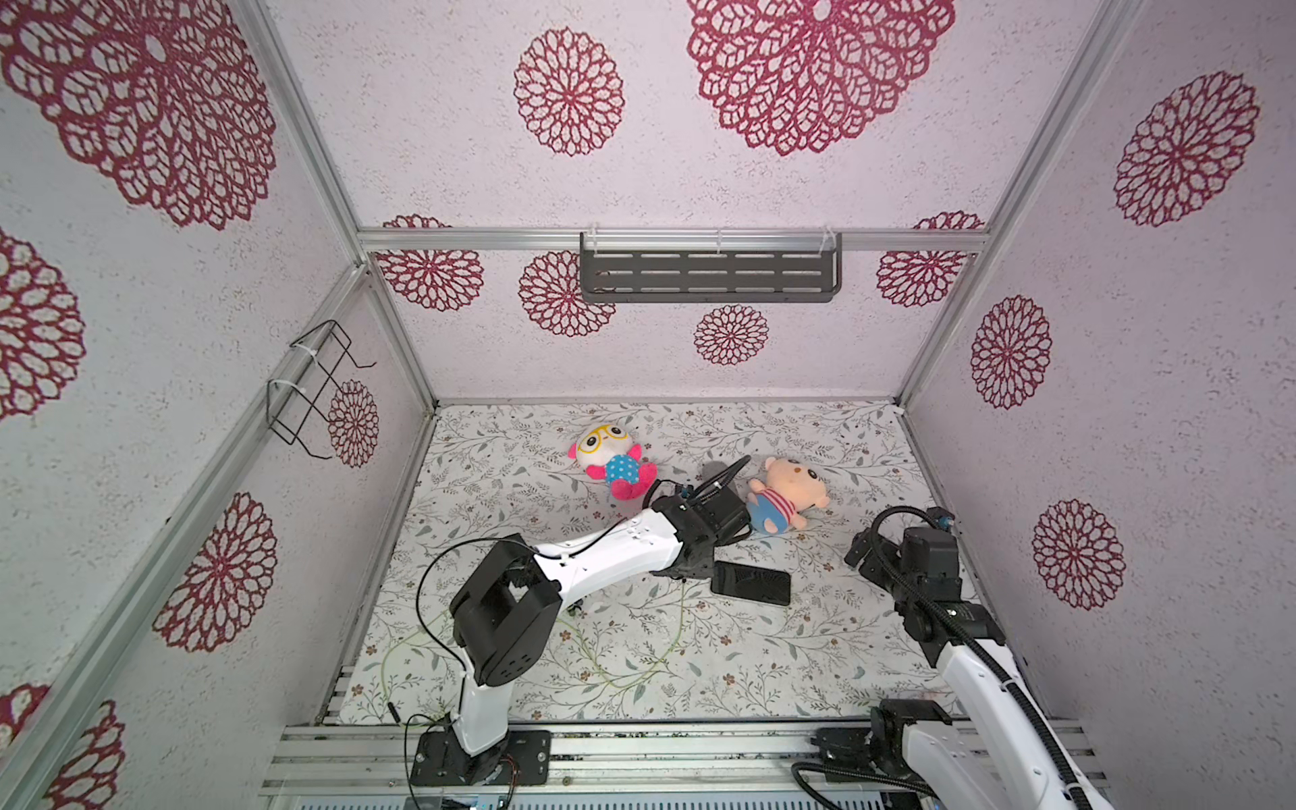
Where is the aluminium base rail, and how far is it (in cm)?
(629, 761), 76.6 cm
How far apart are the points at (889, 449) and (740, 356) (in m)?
0.40
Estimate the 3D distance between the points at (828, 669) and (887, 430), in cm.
59.1
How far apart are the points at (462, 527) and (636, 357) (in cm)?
54.3
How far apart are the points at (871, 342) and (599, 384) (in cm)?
64.8
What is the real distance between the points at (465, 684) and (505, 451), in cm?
65.4
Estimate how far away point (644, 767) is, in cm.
75.0
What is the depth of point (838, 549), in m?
0.98
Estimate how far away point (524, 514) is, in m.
1.04
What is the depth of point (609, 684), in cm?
82.2
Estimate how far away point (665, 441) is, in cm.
116.2
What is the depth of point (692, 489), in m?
0.81
